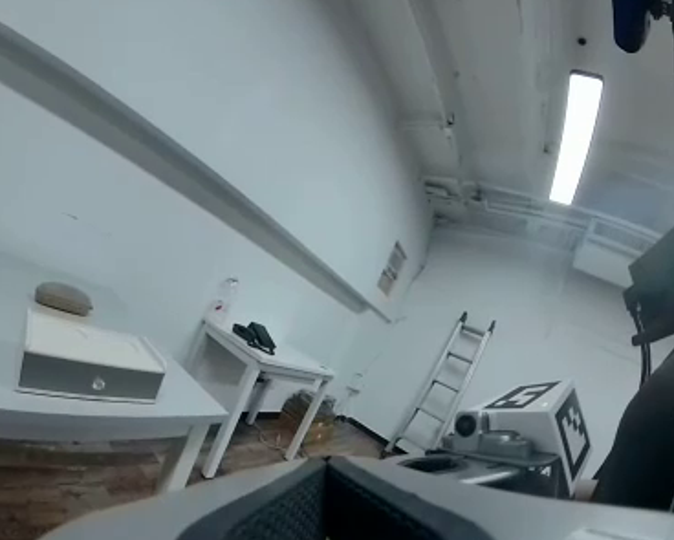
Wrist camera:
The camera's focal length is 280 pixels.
As for the point at (x=425, y=273) and the point at (x=154, y=147), the farther away is the point at (x=425, y=273).
The distance between the lens and the point at (x=328, y=85) is 1.7 m.
The distance of the point at (x=425, y=273) from the point at (x=341, y=154) is about 2.1 m.
A straight line from the point at (x=385, y=180) to the point at (x=154, y=147) would be 1.9 m long.
The camera depth at the point at (x=119, y=427) is 0.3 m.
The depth of the point at (x=385, y=180) is 2.5 m.
The Euclidean distance from the point at (x=565, y=421) to the point at (x=119, y=427) measures 0.6 m.
